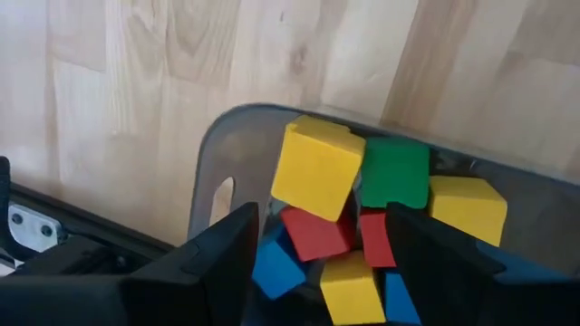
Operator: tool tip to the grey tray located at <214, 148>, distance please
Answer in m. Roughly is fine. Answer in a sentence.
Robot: The fingertips are 0.11 m from the grey tray located at <214, 148>.
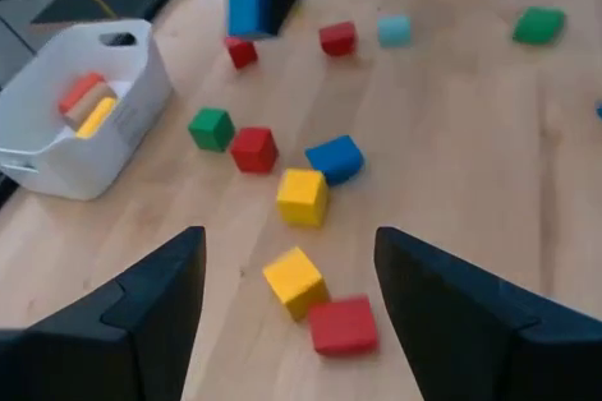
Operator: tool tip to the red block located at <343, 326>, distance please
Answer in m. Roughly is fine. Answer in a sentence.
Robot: The fingertips are 0.16 m from the red block located at <343, 326>.
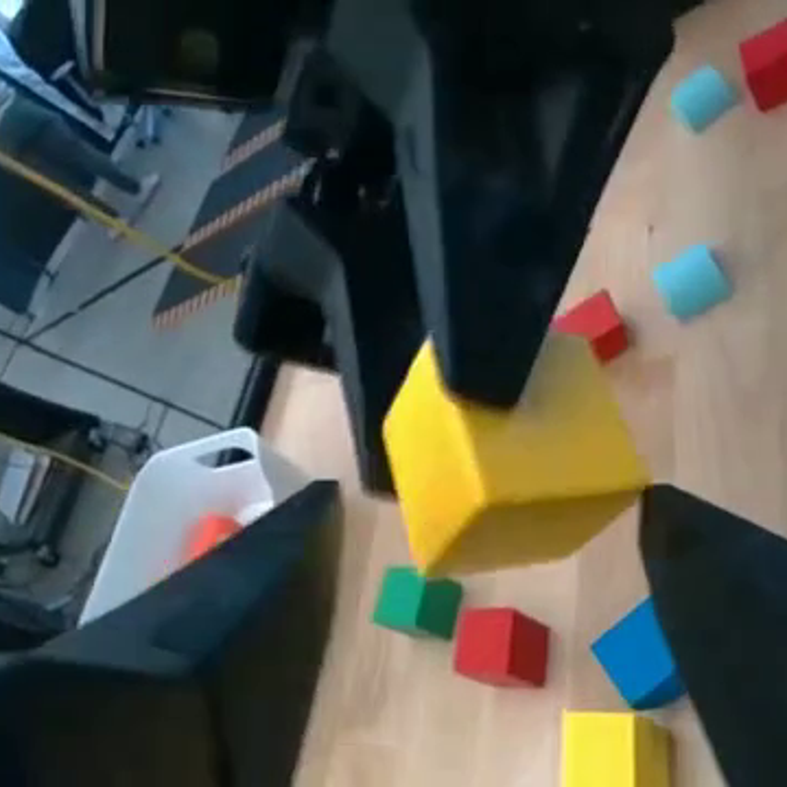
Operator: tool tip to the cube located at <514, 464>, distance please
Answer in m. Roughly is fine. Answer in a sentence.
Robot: The fingertips are 0.01 m from the cube located at <514, 464>.
